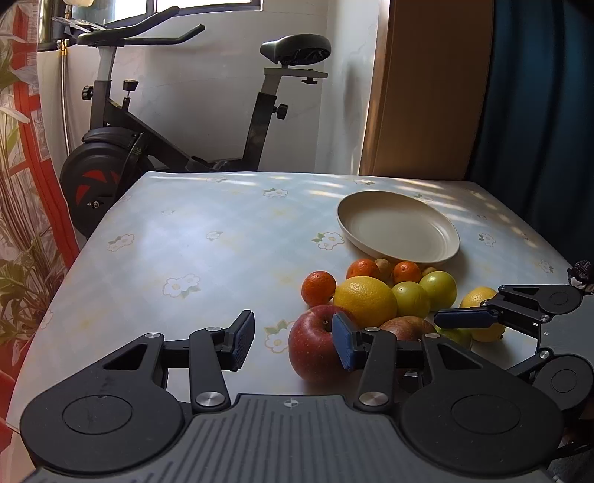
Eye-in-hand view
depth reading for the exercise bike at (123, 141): 77cm
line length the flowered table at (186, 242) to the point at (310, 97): 97cm
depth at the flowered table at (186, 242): 37cm
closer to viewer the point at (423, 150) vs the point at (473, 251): the point at (473, 251)
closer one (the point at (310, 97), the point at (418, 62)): the point at (418, 62)
